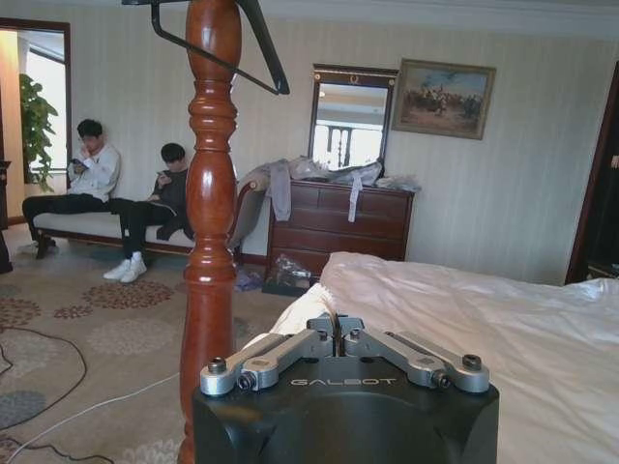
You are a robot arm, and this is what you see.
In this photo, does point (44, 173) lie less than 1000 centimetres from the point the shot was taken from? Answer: Yes.
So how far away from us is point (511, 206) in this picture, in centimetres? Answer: 350.3 centimetres.
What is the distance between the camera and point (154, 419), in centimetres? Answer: 145.2 centimetres.
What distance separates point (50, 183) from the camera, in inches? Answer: 198.1 inches.
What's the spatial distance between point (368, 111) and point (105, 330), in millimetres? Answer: 2696 millimetres.
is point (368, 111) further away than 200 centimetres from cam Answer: Yes.
